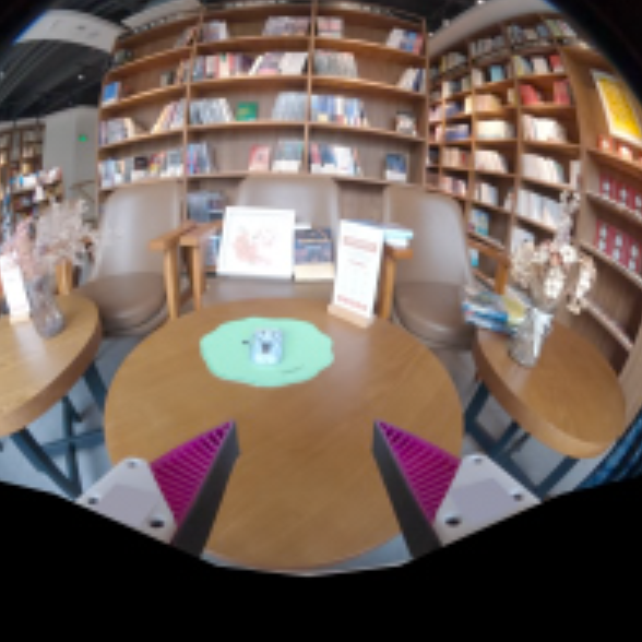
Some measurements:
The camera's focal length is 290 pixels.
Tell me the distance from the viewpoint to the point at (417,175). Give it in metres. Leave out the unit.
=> 1.95
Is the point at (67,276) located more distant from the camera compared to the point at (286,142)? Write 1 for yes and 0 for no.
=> 0
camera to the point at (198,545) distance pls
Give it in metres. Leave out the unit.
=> 0.07
